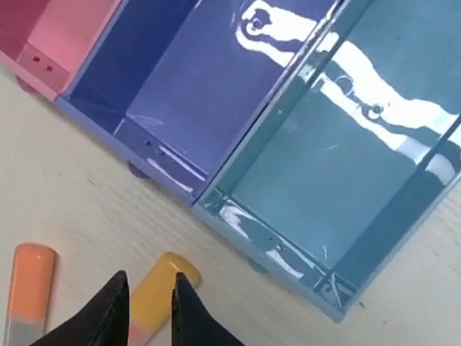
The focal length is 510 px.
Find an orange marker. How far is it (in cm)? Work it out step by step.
Location: (34, 262)
Edges: (9, 299), (47, 304)
Size in the image = √((47 - 9)² + (304 - 299)²) = 38 px
Actual size ≈ 2.3 cm
Depth = focal length × actual size / size in the image = 510 × 2.3 / 38 = 30.9 cm
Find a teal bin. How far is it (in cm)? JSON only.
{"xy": [400, 88], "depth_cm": 24.6}
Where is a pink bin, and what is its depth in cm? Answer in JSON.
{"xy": [25, 0], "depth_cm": 27.0}
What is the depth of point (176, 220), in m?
0.285
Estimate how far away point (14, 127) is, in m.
0.304
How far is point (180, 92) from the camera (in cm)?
27.4
